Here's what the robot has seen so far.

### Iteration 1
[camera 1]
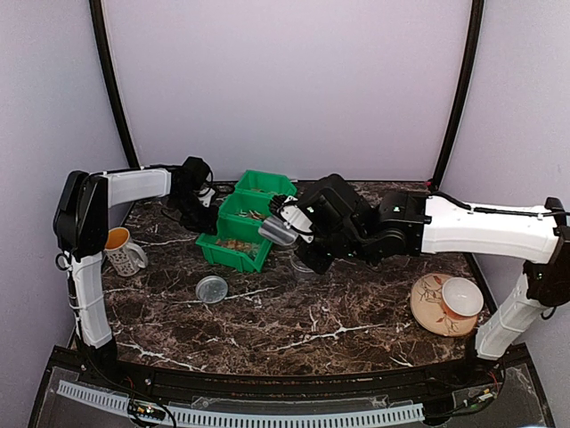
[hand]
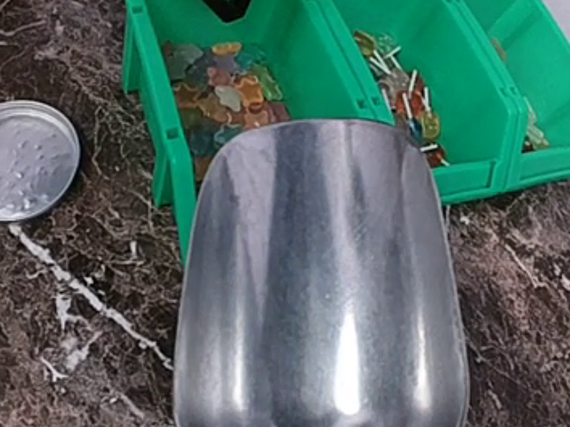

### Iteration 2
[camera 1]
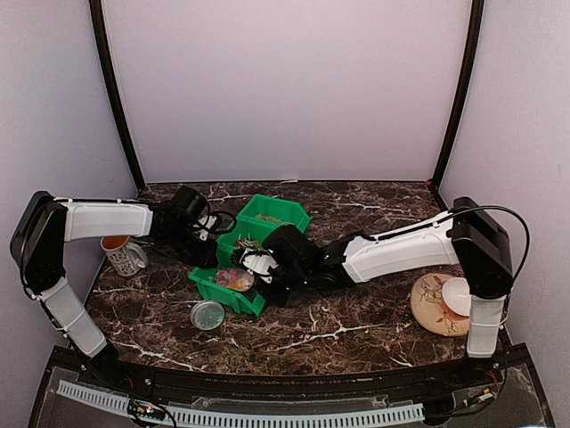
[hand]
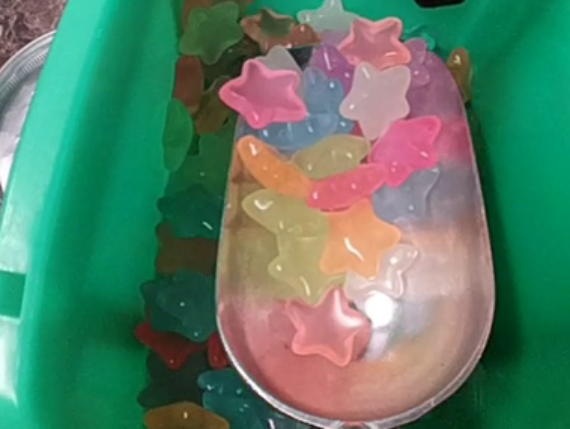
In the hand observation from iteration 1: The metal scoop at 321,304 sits 0.103 meters from the camera.
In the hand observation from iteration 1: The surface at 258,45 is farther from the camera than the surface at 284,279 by 0.291 meters.
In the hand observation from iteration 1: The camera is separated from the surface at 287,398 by 0.094 meters.
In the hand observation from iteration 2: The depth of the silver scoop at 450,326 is 0.096 meters.
